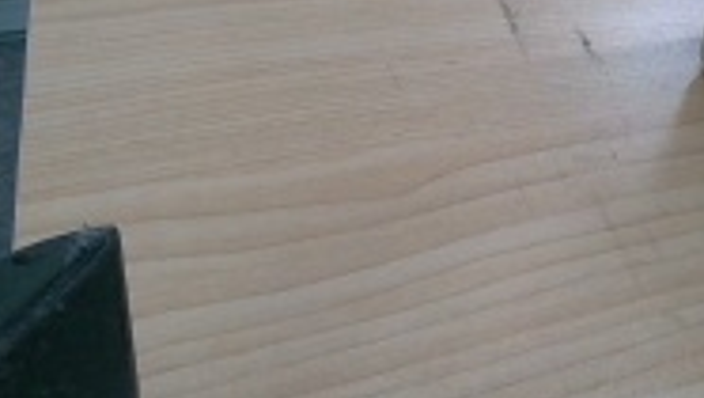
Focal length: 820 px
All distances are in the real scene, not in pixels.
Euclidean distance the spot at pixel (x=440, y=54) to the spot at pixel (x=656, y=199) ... 81 mm
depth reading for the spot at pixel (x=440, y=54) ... 257 mm
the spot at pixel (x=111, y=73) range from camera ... 252 mm
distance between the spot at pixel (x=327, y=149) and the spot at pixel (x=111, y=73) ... 71 mm
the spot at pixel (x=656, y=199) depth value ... 218 mm
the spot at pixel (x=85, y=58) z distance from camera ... 256 mm
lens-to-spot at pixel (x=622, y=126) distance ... 236 mm
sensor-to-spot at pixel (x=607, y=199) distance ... 219 mm
